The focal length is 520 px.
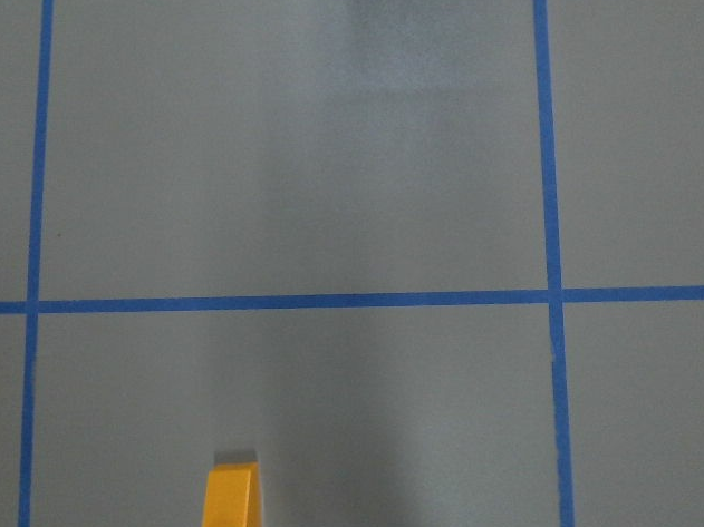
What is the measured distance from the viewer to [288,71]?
1.318ft

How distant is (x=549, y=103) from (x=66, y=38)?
0.39 meters

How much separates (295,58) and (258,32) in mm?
37

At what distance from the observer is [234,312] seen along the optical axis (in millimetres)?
390

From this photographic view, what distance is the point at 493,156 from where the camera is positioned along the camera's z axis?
38.2cm

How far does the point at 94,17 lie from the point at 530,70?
0.35 meters

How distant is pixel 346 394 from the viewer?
1.240 ft

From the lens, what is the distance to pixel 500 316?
0.37 metres

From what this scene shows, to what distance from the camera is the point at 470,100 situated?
0.39m

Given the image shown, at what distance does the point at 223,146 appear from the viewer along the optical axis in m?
0.40

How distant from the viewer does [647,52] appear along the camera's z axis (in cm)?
37.8

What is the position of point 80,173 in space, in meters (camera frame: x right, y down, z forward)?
(-0.216, -0.072, 0.411)

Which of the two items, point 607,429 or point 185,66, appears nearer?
point 607,429

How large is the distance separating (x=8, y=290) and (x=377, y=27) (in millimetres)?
357

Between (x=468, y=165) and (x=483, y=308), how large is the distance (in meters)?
0.11

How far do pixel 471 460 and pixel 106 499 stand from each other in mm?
273

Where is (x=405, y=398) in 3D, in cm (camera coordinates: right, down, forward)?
(3.9, 9.8, 37.4)

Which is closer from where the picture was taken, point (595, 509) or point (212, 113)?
point (595, 509)

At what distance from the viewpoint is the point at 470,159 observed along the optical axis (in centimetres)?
38.4

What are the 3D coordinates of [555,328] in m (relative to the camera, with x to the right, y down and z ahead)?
(0.145, 0.046, 0.368)

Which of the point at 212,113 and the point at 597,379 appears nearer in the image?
the point at 597,379
